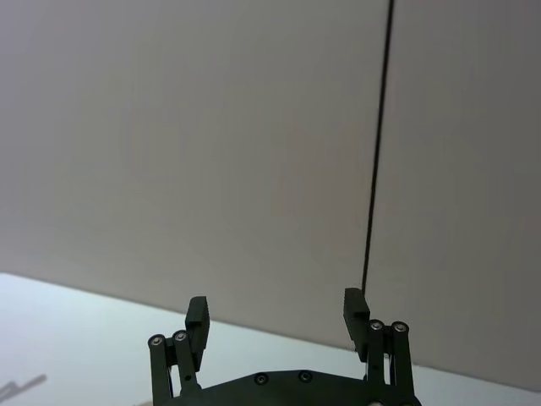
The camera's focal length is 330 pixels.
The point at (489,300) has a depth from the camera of 31.5 cm.
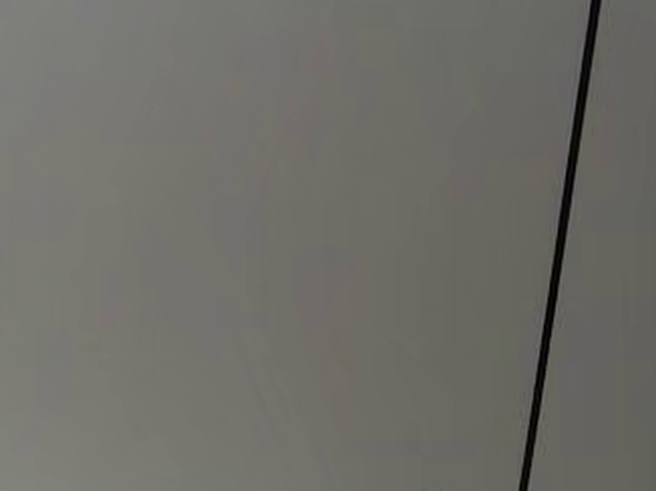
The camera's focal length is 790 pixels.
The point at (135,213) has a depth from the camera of 40.8 cm.
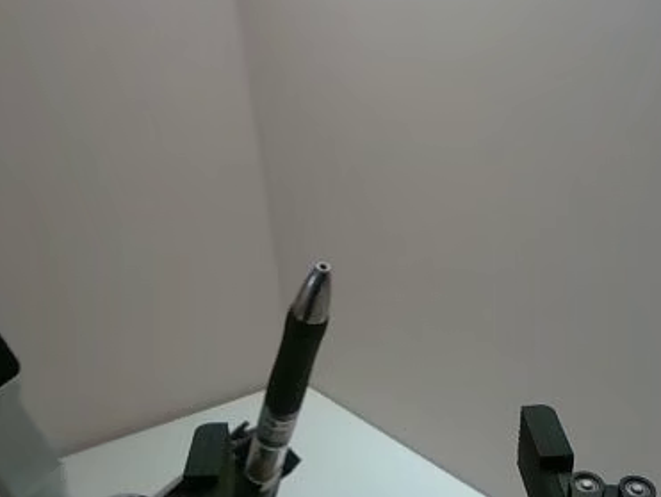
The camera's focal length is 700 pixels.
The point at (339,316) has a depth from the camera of 89.1 cm.
